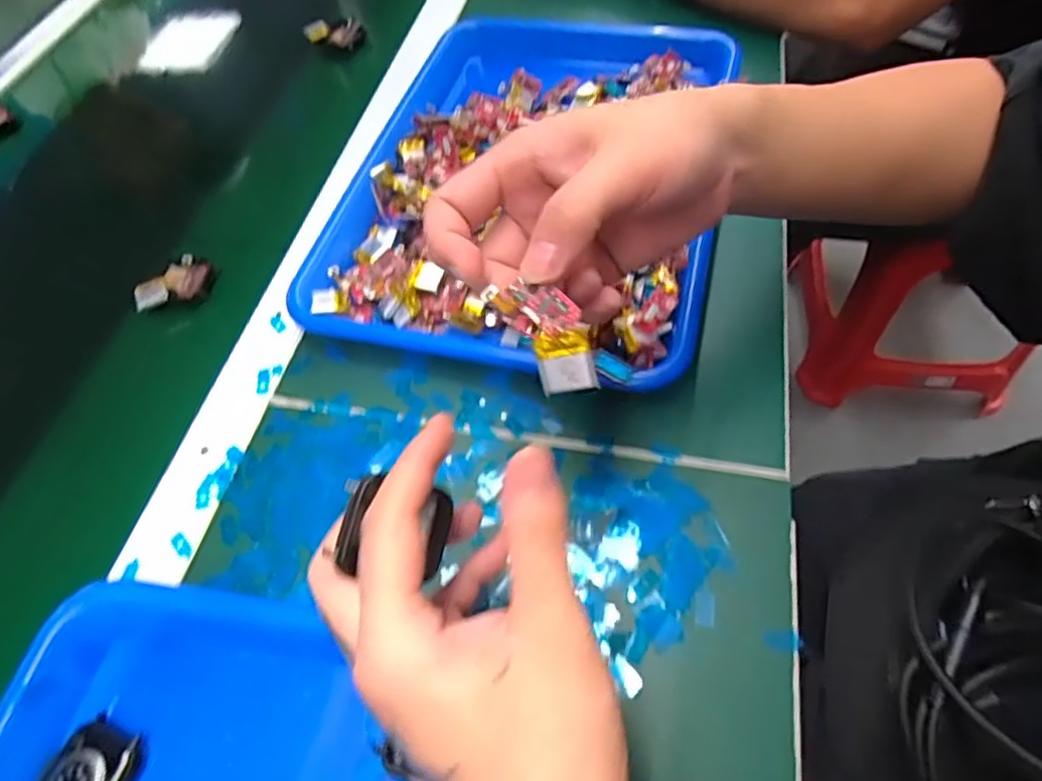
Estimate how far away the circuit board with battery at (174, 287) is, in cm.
43.9
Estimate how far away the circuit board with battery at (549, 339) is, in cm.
22.5
